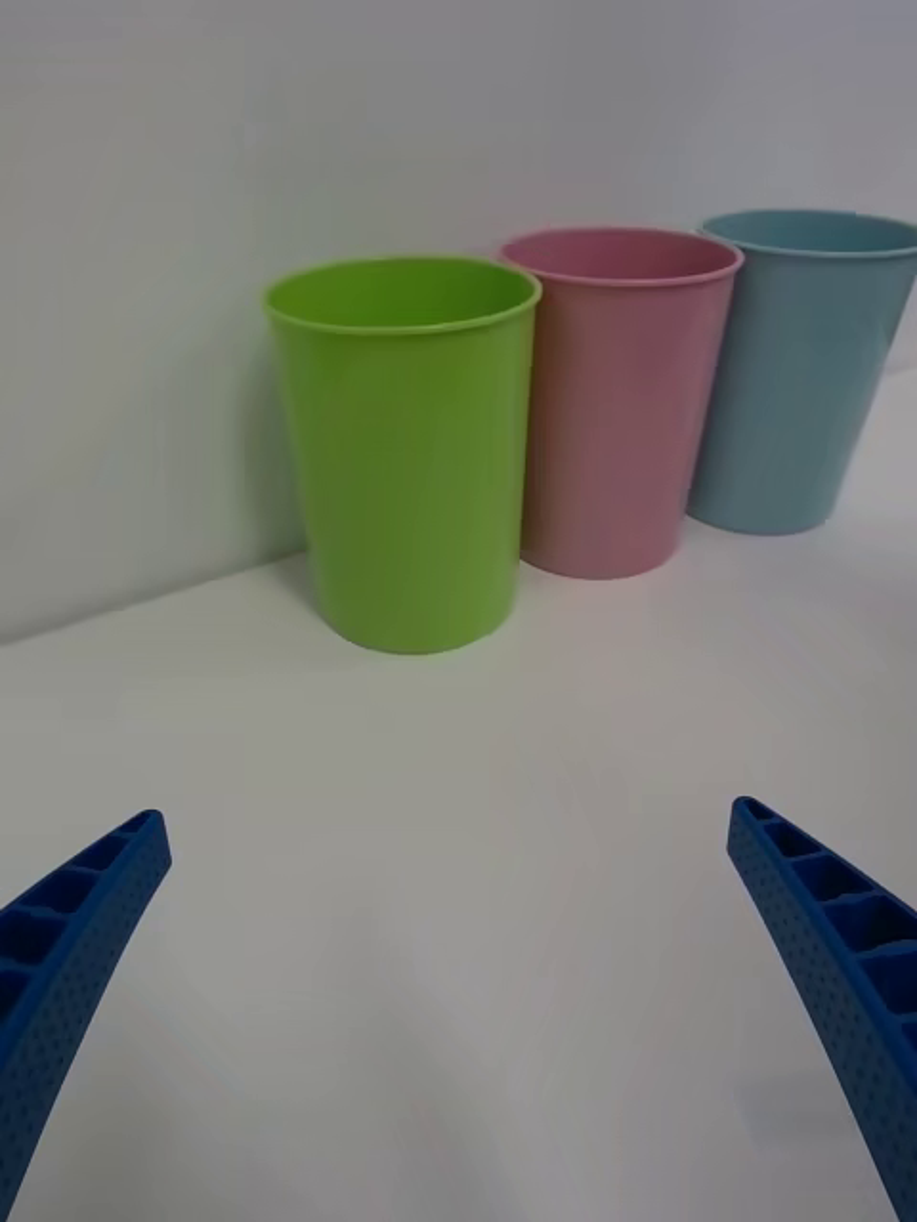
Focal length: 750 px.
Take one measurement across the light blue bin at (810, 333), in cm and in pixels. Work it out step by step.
Physical size ≈ 26.7 cm
Edges: (794, 531), (812, 211)
Size in the image = √((812 - 794)² + (531 - 211)²) = 321 px
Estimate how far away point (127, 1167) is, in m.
0.279
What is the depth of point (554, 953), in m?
0.342
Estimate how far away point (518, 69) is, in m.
0.502
